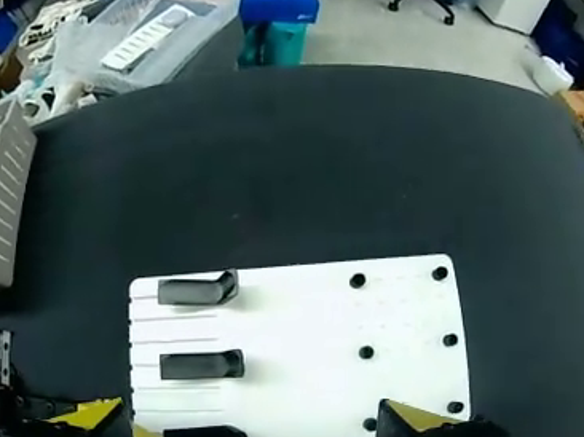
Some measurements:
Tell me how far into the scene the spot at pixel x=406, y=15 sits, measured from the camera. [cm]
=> 181.7
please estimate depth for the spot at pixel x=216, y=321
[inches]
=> 10.4
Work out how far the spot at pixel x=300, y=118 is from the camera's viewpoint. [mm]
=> 368
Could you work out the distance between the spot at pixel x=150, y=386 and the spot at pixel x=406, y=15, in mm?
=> 2342
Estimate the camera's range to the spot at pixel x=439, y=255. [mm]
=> 295
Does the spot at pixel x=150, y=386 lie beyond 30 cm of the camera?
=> no
